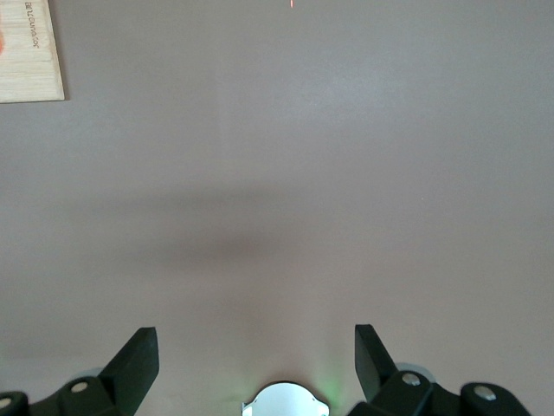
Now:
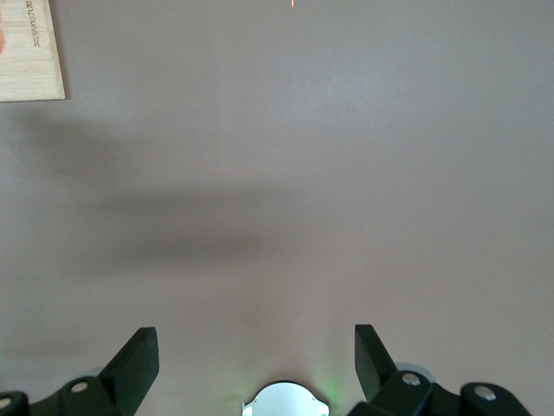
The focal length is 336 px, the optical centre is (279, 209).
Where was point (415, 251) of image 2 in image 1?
[414, 251]
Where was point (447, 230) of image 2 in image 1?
[447, 230]
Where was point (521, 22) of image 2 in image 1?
[521, 22]
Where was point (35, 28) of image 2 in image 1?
[34, 29]
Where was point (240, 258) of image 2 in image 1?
[239, 259]
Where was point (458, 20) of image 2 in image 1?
[457, 20]
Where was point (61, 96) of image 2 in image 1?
[61, 97]
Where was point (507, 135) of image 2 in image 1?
[507, 135]
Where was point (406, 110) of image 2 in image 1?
[405, 110]
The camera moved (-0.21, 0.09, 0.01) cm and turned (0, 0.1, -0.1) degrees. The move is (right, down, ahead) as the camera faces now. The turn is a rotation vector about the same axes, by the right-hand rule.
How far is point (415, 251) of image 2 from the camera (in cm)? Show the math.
Same point in image 1: (414, 251)
Lens distortion: small
With the camera's turn undone = (414, 251) rotated by (0, -0.1, 0.1) degrees = (413, 251)
Parallax in x = 413 - 415 = -2 px, too small to triangulate
Estimated depth: about 65.0 cm
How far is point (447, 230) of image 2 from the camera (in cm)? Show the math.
Same point in image 1: (447, 230)
Lens distortion: small
With the camera's turn undone = (447, 230) rotated by (0, -0.1, 0.1) degrees = (446, 230)
Parallax in x = 446 - 447 = -1 px, too small to triangulate
Estimated depth: about 63.9 cm
